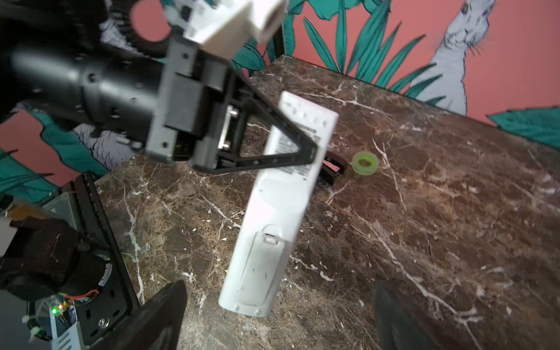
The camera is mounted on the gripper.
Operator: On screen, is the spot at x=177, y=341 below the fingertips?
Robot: yes
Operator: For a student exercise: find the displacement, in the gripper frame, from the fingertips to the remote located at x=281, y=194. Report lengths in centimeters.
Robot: right 0.5 cm, up 0.6 cm, forward 7.8 cm
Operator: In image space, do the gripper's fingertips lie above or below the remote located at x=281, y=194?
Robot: below
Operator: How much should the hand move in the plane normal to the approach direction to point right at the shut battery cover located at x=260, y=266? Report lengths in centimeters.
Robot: left 1.3 cm, down 4.6 cm
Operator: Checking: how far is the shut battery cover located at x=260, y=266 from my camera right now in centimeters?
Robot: approx. 16.4 cm
